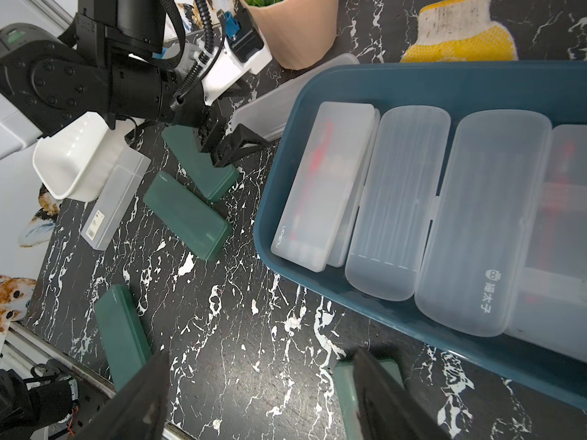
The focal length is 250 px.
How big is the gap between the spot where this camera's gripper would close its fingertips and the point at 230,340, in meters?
0.296

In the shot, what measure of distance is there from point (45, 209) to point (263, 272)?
0.656 meters

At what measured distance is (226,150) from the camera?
0.321 metres

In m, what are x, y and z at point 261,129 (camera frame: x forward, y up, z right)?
(0.407, 0.139, -0.057)

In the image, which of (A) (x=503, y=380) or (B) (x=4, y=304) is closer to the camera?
(A) (x=503, y=380)

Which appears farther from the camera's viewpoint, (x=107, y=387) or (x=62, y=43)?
(x=107, y=387)

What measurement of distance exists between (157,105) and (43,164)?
54.8cm

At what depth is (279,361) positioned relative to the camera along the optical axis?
32.8 centimetres

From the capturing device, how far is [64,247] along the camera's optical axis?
52.8 centimetres

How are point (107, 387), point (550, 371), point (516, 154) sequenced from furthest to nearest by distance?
point (107, 387) → point (516, 154) → point (550, 371)

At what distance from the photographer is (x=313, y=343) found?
12.67 inches

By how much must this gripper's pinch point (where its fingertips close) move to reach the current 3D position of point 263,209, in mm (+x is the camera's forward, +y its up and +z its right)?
(213, 63, -28)

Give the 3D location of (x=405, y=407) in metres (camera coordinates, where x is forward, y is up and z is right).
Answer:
(0.071, -0.048, 0.030)

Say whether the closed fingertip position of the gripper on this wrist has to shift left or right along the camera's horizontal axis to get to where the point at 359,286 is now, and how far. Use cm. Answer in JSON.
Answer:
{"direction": "right", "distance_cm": 8.5}

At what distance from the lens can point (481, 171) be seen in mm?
286

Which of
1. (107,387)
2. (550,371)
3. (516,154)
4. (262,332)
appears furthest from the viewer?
(107,387)

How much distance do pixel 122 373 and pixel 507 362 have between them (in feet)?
1.598

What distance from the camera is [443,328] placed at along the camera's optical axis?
0.868ft

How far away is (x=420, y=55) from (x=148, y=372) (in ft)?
1.447

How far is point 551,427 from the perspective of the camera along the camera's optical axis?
0.250 m

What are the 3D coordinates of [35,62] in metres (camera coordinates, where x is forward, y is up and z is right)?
(0.165, 0.113, -0.198)

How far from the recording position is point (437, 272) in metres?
0.276

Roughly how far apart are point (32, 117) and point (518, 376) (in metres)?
0.424

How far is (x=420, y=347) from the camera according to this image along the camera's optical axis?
29.0 centimetres

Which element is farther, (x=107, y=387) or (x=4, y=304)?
(x=4, y=304)

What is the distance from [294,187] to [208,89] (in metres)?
0.151

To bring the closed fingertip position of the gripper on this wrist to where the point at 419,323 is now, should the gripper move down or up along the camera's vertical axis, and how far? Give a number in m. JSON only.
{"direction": "down", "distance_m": 0.043}
